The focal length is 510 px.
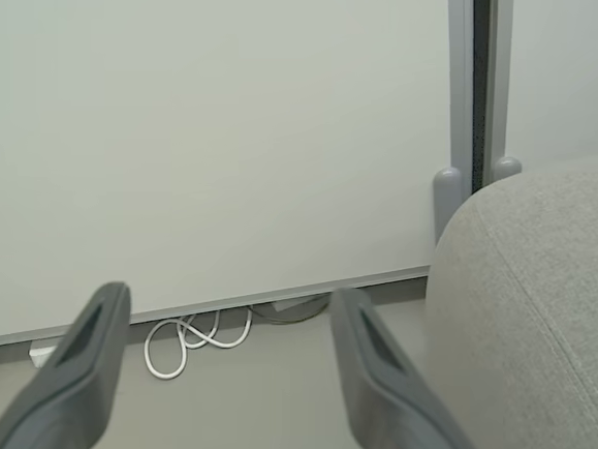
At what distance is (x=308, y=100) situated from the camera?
70.7 centimetres

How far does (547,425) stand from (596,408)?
30 millimetres

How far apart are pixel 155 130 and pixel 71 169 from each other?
0.143 meters

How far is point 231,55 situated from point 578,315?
51.5cm

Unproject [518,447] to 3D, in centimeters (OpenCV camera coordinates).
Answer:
(13.0, 13.3, 30.4)

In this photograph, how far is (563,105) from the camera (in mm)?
736

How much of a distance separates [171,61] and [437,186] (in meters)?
0.415

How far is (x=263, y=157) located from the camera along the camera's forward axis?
73.7 centimetres

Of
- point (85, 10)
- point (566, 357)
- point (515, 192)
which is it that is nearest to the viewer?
point (566, 357)

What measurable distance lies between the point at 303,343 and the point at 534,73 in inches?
20.03

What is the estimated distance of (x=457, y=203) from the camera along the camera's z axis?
78.8 cm

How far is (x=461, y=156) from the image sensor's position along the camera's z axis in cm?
76.3

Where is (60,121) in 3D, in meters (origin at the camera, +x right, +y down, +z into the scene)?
(-0.337, -0.146, 0.688)

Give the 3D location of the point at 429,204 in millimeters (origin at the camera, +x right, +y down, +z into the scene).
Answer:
(190, -28, 793)

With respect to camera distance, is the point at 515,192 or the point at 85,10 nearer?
the point at 515,192

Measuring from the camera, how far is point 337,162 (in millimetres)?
751

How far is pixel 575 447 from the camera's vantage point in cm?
26.3

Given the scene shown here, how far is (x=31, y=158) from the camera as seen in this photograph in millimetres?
709

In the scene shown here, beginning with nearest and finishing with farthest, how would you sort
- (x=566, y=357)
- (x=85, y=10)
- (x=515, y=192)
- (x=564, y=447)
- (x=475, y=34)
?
(x=564, y=447) → (x=566, y=357) → (x=515, y=192) → (x=85, y=10) → (x=475, y=34)

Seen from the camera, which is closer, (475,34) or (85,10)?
(85,10)

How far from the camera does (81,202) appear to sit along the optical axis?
0.746 metres

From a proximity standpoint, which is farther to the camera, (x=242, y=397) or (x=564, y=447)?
(x=242, y=397)

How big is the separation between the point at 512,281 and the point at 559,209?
78mm
